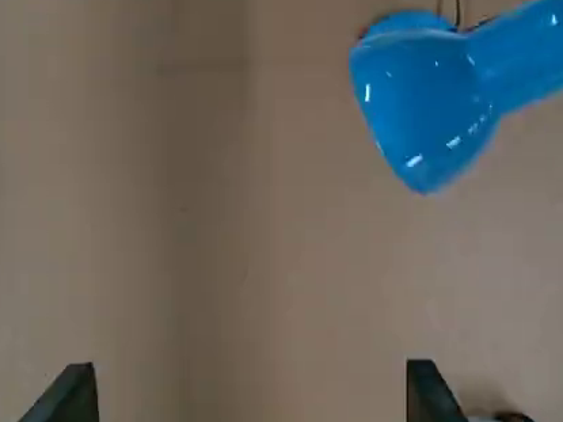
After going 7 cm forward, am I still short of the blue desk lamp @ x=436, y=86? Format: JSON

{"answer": true}

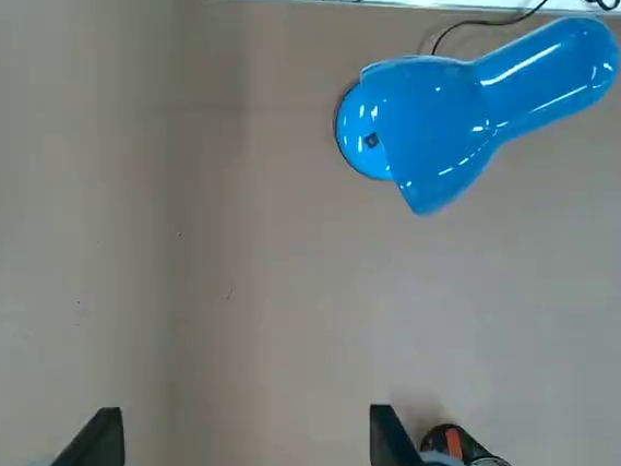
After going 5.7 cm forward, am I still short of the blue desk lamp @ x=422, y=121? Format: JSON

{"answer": true}

